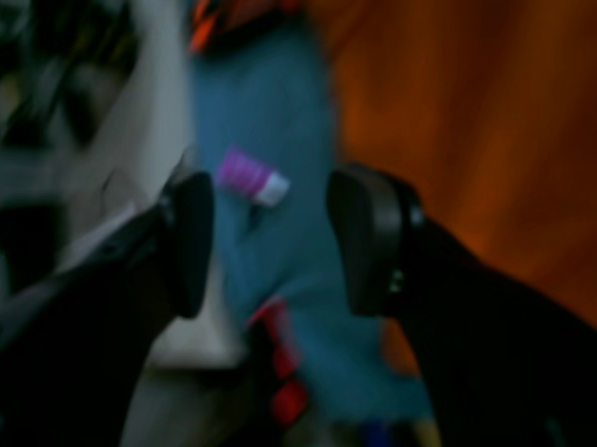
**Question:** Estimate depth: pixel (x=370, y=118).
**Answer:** 8.2 inches.

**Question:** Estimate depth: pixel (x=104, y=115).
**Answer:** 19.8 inches.

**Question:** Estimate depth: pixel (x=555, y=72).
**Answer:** 5.8 inches.

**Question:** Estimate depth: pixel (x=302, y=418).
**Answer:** 9.2 inches.

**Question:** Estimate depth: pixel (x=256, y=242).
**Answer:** 11.3 inches.

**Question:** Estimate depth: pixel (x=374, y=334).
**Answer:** 8.7 inches.

